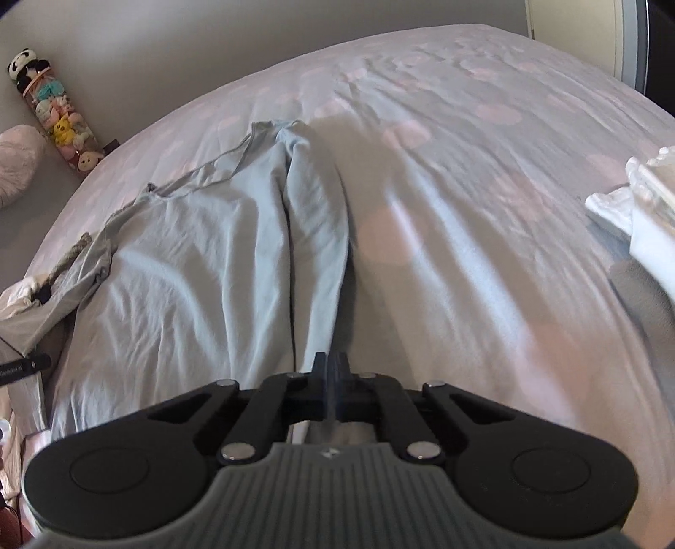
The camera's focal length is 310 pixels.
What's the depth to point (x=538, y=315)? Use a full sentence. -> Point (x=538, y=315) sits 19.3 centimetres from the camera.
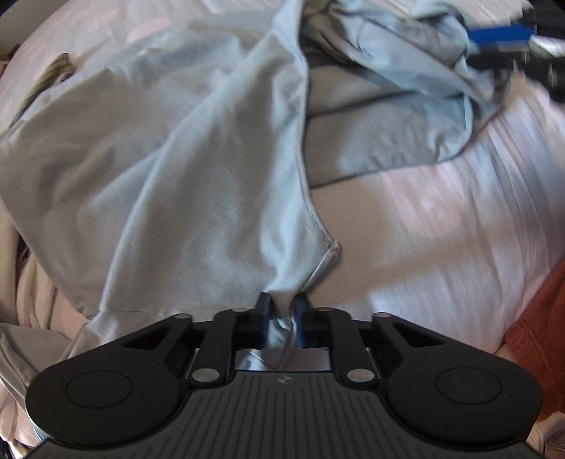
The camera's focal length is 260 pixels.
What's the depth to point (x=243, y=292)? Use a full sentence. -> Point (x=243, y=292) sits 14.5 centimetres from the camera.
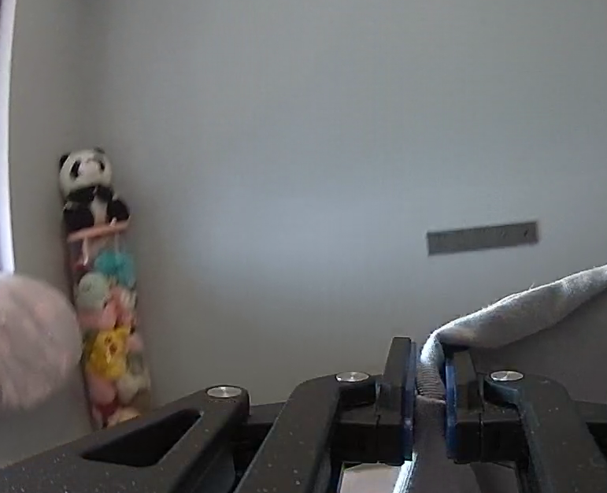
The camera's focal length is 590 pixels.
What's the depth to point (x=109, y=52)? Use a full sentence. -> Point (x=109, y=52) sits 228.0 centimetres from the camera.
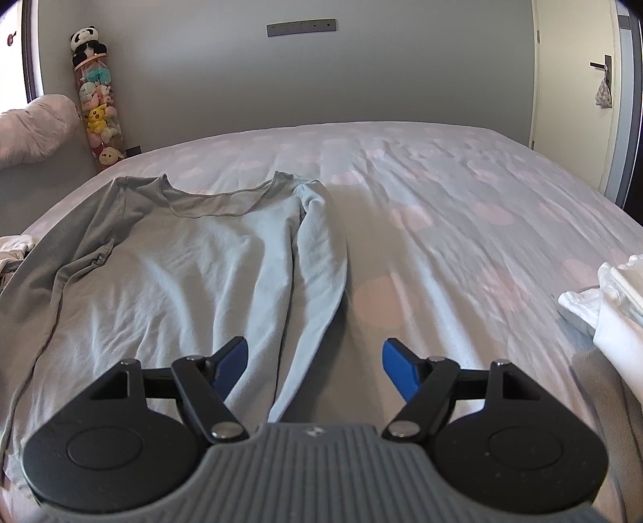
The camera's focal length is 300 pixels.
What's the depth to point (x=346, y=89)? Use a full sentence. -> Point (x=346, y=89) sits 163.1 centimetres from the camera.
